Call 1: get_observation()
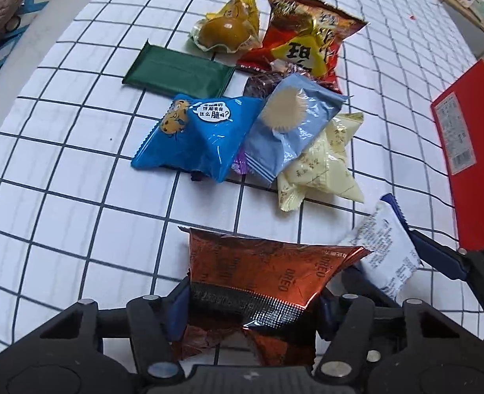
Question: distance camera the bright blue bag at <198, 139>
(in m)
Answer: 0.177 meters

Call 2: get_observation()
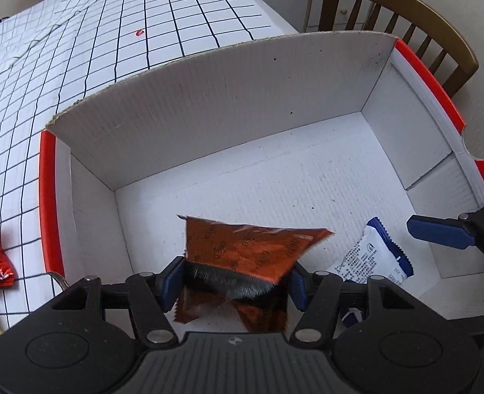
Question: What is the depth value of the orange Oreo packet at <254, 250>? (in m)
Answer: 0.127 meters

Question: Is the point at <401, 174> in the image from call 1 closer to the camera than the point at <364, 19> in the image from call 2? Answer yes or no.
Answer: yes

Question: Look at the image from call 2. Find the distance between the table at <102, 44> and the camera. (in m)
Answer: 0.309 meters

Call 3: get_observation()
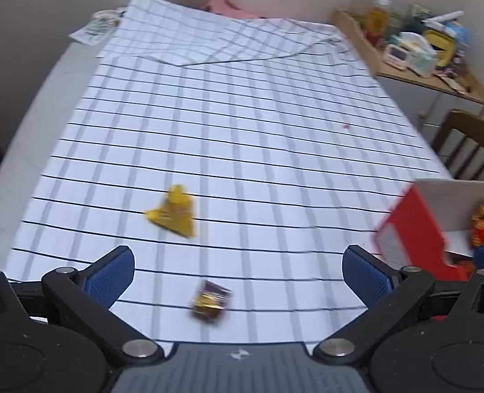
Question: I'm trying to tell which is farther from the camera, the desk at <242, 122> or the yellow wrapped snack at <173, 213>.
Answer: the desk

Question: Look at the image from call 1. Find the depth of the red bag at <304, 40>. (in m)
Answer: 0.223 meters

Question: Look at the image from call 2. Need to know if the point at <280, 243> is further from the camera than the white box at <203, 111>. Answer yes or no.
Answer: no

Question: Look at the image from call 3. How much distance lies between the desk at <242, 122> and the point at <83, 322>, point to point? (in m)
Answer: 0.512 meters

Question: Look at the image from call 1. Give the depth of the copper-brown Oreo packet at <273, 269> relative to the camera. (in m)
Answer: 0.126 meters

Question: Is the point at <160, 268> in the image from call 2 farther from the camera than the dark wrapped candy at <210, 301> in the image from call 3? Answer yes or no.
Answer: no

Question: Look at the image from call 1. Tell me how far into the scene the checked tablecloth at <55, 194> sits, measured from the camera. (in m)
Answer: 0.182 meters

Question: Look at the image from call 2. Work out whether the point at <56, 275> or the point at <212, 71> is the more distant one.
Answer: the point at <212, 71>

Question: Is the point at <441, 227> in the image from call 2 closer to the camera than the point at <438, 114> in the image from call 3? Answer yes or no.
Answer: yes

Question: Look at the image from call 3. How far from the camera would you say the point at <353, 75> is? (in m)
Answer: 0.805 meters

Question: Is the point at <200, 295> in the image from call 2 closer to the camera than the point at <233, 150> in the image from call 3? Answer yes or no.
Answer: yes

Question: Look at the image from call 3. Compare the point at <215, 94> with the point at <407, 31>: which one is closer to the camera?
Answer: the point at <215, 94>

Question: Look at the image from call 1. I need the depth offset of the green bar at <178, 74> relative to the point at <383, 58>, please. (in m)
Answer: -0.104 meters

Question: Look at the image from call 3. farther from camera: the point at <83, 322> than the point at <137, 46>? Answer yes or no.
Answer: no

